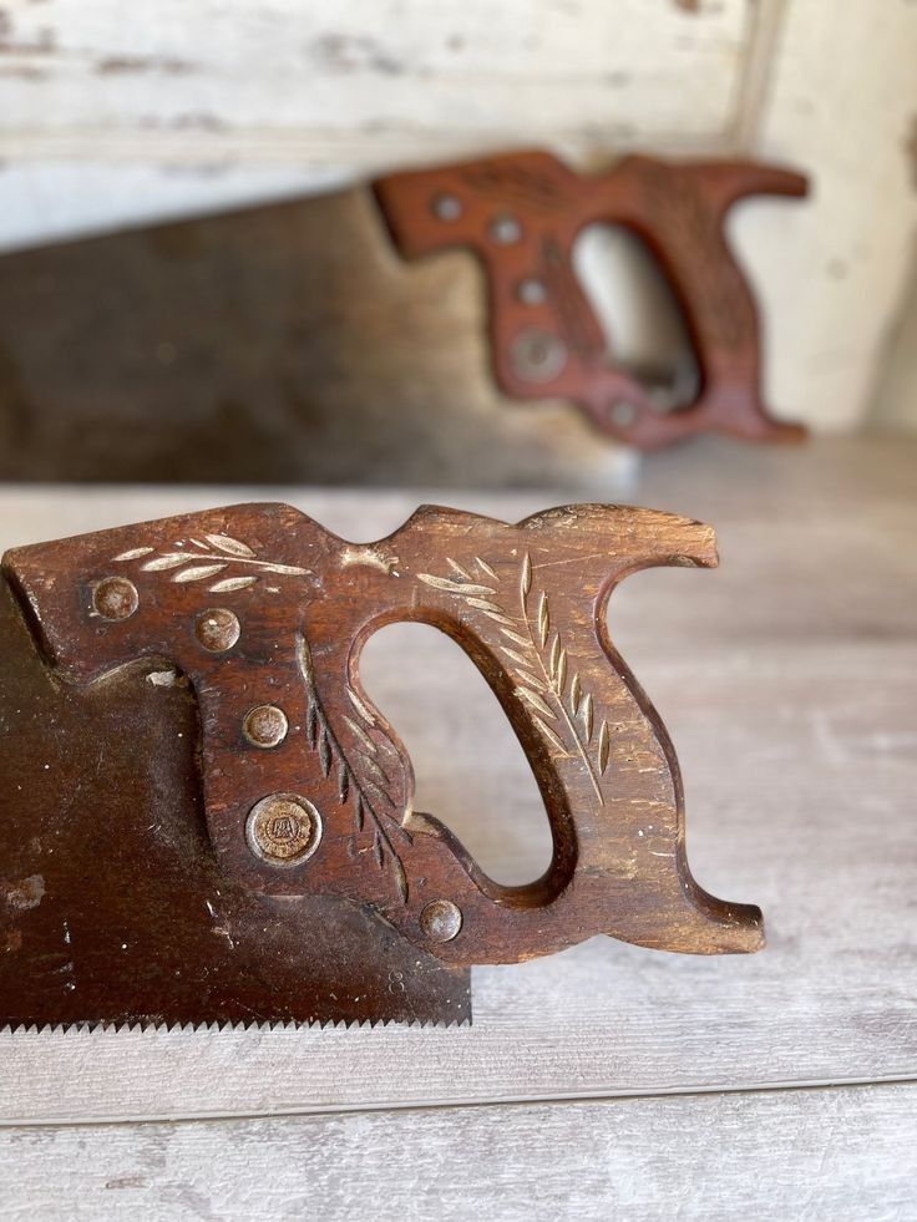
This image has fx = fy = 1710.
Q1. Do you know how wide the carved wooden handle at (551, 290) is? A rough figure will do.
A1. roughly 5 inches

Q2. Q: distance between the saw screw at (283, 828) and the carved wooden handle at (551, 290)? A rough figure will do.
A2. roughly 16 inches

Q3. Which is closest to the camera between the carved wooden handle at (551, 290) and the saw screw at (283, 828)?
A3. Looks like the saw screw.

Q4. How long is the carved wooden handle at (551, 290), as best you can tell? A rough figure will do.
A4. I'd guess 9 inches.

Q5. Determine whether the saw screw at (283, 828) is narrower than 1.8 inches.
A5. yes

